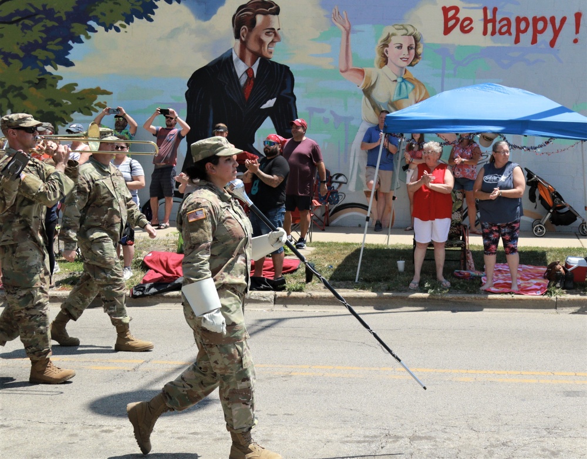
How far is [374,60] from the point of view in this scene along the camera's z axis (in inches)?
1128

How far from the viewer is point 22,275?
11578 mm

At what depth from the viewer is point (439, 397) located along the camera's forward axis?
1134cm

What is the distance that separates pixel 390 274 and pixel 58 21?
40.9 feet

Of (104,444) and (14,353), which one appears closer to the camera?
(104,444)

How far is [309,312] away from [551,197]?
421 inches

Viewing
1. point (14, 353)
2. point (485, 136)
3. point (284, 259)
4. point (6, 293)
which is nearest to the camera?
point (6, 293)

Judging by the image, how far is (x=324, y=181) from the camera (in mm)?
22937

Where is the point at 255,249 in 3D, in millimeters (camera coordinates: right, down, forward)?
(-257, 135, 9547)

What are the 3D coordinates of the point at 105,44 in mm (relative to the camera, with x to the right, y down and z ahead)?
(-3975, -3919, 29734)

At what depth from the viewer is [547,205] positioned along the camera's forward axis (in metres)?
27.3

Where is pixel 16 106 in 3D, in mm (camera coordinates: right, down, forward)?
(-6033, -2681, 30609)

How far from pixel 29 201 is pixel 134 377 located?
189 cm

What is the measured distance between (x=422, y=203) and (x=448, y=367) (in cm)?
690

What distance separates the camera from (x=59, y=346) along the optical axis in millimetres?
14352

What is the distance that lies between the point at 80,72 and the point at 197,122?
282cm

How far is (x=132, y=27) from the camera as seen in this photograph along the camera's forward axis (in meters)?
29.6

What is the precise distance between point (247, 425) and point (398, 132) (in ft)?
37.4

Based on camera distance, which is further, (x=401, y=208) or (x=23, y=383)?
(x=401, y=208)

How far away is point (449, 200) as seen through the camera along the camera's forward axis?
63.9 feet

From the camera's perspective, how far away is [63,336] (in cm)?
1430

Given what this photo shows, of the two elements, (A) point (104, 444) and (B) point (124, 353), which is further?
(B) point (124, 353)

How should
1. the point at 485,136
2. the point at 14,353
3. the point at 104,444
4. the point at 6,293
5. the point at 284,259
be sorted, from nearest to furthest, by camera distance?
1. the point at 104,444
2. the point at 6,293
3. the point at 14,353
4. the point at 284,259
5. the point at 485,136
